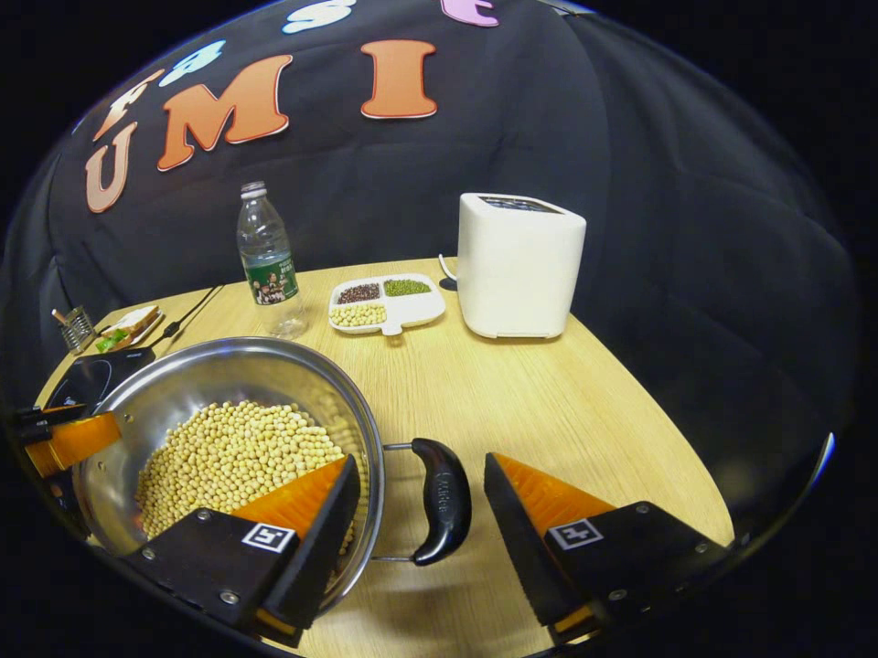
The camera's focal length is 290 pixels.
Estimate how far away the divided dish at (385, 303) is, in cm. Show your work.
True span ≈ 15.6 cm
Opposite edges: (328, 311), (444, 300)
Span in pixels = √((444 − 328)² + (311 − 300)²) = 117 px
Distance = focal length × true span / span in pixels = 290 × 15.6 / 117 = 38.7 cm
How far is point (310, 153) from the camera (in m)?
0.484
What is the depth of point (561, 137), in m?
0.502
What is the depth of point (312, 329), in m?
0.383
